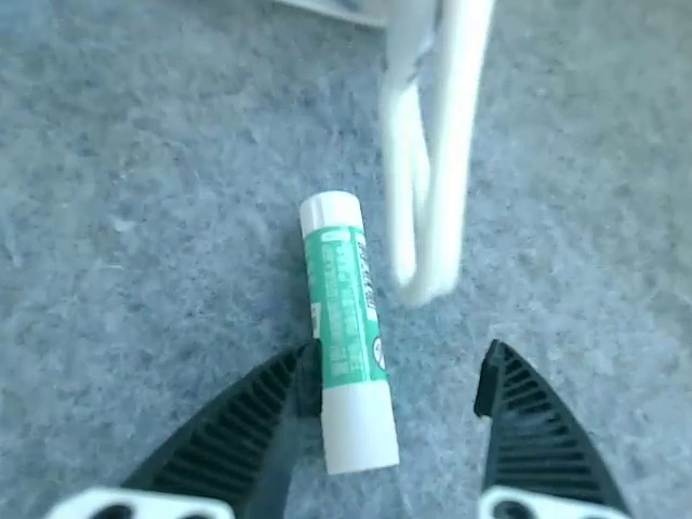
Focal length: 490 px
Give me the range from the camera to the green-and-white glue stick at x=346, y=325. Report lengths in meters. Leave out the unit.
0.138
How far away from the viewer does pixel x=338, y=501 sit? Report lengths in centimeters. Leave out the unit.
13.6
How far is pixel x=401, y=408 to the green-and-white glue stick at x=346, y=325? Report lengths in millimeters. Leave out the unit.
33
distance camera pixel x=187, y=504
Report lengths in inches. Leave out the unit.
3.0
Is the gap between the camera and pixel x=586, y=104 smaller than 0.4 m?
yep
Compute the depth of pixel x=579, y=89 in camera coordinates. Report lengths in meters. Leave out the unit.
0.220
